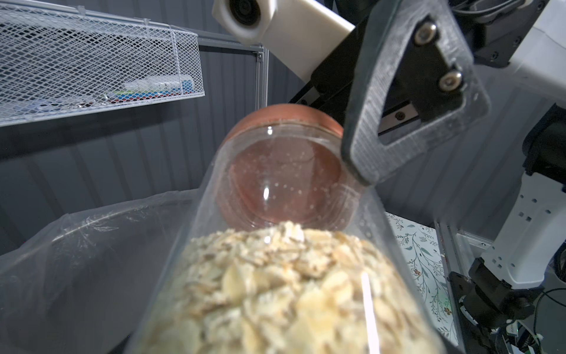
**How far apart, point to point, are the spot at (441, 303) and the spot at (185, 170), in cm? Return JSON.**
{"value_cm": 74.3}

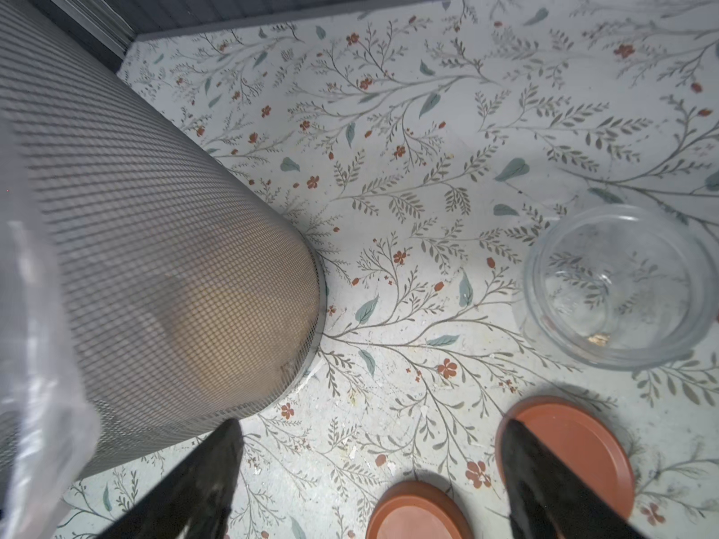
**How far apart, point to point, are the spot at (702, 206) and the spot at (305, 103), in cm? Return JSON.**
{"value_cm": 41.4}

